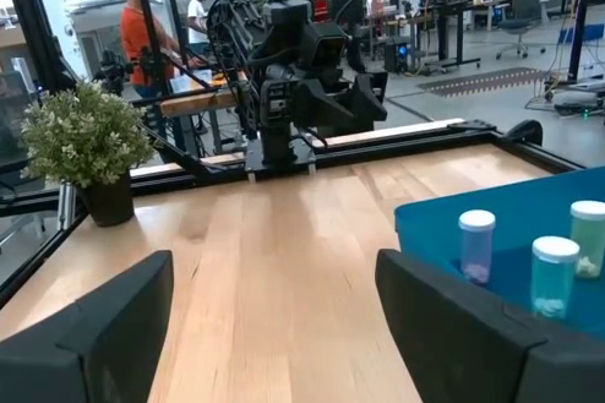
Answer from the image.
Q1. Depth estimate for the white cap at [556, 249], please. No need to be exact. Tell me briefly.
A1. The white cap at [556, 249] sits about 29 cm away.

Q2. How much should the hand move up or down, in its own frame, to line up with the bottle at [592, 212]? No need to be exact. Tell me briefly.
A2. Shift 7 cm down.

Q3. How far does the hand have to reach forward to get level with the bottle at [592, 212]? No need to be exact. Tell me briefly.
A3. Estimated 20 cm.

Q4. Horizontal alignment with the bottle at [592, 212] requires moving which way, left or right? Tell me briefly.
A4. Right, I think.

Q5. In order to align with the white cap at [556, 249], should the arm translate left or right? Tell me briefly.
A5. That's right.

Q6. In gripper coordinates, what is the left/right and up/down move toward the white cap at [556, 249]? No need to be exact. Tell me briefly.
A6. You'd move 21 cm right and 8 cm down.

